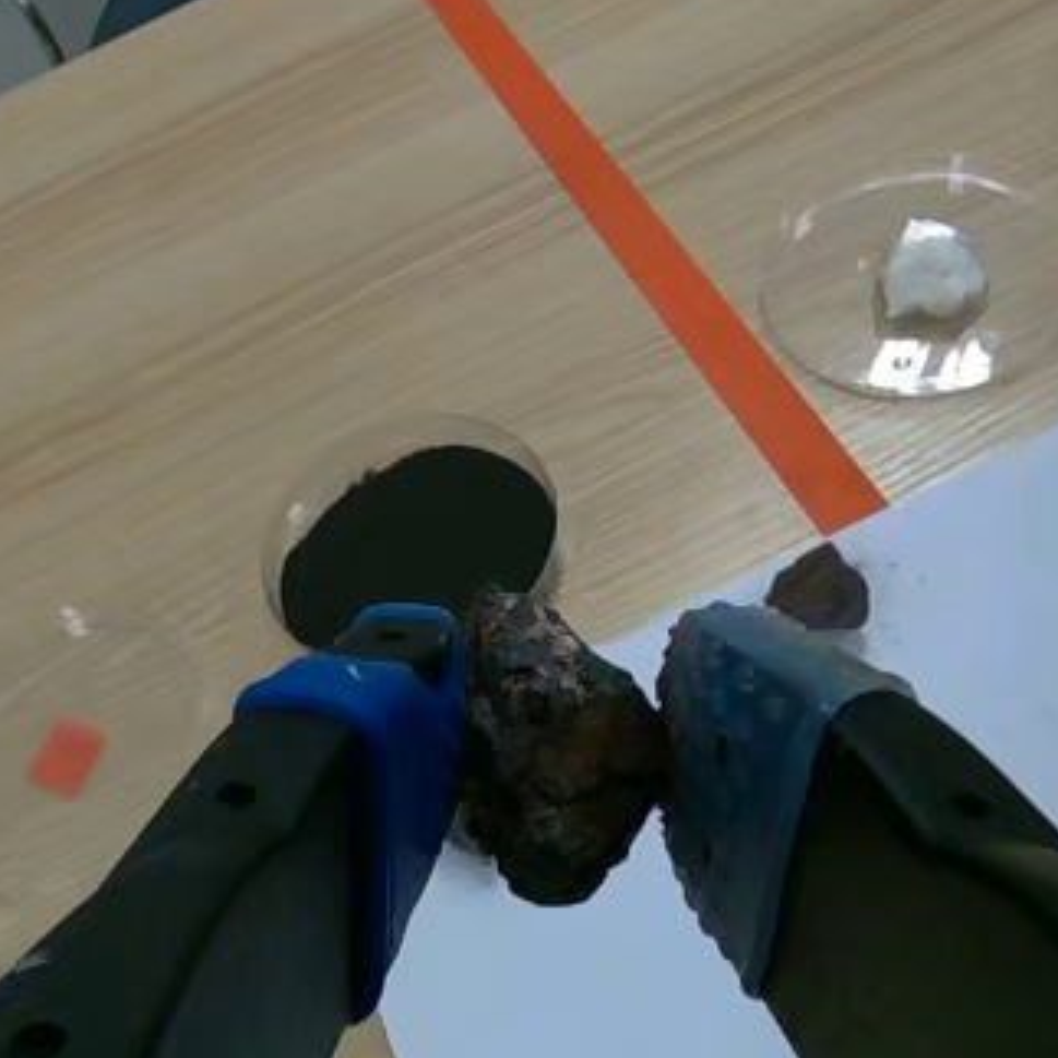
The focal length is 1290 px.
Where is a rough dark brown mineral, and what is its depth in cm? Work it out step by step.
Position in the image: (555, 738)
Edge pixels: (470, 742), (666, 752)
Size in pixels = √((666 − 470)² + (752 − 742)²) = 196 px
Actual size ≈ 2.2 cm
Distance from the camera = focal length × actual size ÷ size in pixels = 1290 × 2.2 ÷ 196 = 14.5 cm
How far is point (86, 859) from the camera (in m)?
0.353
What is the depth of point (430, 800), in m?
0.135
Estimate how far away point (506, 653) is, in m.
0.147
